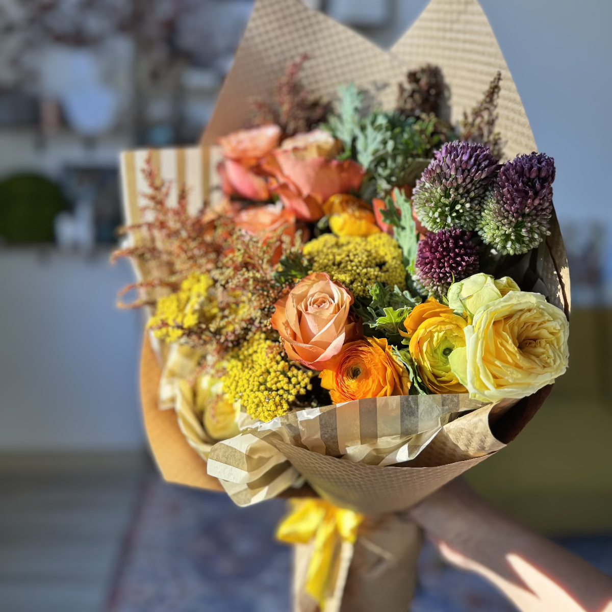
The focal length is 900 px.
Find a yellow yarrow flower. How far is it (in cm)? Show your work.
Pixel: (358, 260)
Endpoints: (303, 251), (405, 270)
Apparent size = sqrt((405 - 303)^2 + (270 - 251)^2) = 104 px
Real size ≈ 6.7 cm
Distance from the camera = focal length * real size / apparent size = 900 * 6.7 / 104 = 58.0 cm
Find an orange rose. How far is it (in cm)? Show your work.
Pixel: (311, 174)
Endpoints: (265, 170), (363, 174)
Apparent size = sqrt((363 - 265)^2 + (174 - 170)^2) = 98 px
Real size ≈ 7.1 cm
Distance from the camera = focal length * real size / apparent size = 900 * 7.1 / 98 = 65.2 cm
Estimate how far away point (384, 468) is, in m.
0.55
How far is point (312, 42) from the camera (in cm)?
75.0
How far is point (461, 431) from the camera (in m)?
0.52
